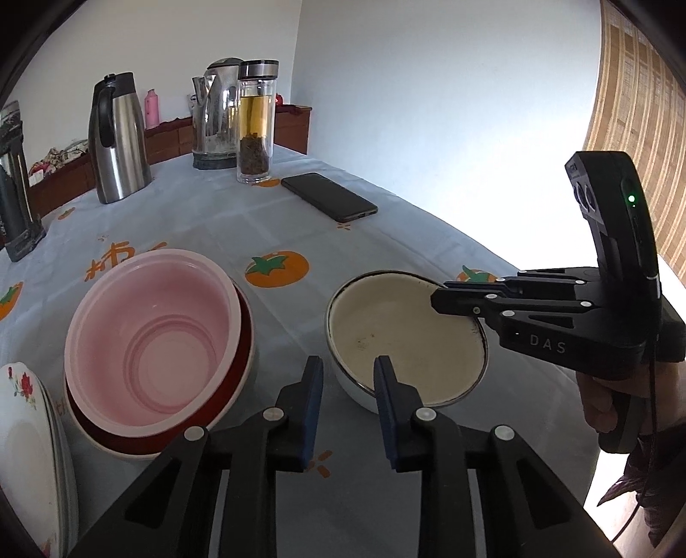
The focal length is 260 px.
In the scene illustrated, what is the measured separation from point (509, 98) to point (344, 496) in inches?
62.36

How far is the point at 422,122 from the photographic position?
1316 mm

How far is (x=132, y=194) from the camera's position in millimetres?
357

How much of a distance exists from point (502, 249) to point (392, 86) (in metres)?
1.267

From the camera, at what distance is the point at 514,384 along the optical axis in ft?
0.605

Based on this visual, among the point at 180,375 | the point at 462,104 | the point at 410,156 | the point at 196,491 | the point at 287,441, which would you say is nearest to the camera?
the point at 196,491

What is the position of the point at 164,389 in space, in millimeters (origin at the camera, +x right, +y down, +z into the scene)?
(-118, 61, 134)

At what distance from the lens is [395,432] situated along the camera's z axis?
7.3 cm

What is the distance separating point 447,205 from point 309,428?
5.401 ft

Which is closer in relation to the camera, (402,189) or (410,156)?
(410,156)

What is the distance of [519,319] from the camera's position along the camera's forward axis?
0.364ft

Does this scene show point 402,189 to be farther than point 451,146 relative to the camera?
Yes

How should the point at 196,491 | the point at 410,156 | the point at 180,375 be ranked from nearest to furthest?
1. the point at 196,491
2. the point at 180,375
3. the point at 410,156

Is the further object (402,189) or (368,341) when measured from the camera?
(402,189)

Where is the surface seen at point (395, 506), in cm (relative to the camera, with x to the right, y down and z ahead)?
(2.9, 12.3, 11.6)

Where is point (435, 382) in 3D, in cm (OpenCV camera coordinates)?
(5.9, 5.8, 16.2)

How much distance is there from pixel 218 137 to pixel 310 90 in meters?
2.160

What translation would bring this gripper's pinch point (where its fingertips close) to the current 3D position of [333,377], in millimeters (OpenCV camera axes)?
(-8, 21, 46)

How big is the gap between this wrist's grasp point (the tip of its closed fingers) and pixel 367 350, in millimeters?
46

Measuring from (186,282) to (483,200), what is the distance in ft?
4.997

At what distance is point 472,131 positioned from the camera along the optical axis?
1.120 meters

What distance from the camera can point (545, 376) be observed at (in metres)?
0.192

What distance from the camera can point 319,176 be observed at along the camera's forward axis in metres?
0.427

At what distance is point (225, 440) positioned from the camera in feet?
0.220

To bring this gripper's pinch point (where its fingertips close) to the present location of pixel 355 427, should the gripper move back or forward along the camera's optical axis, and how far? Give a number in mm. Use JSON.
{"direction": "forward", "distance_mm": 21}

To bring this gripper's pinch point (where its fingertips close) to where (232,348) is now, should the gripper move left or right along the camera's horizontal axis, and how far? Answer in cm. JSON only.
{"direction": "left", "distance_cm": 5.2}

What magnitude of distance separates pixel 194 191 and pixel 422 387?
442 mm
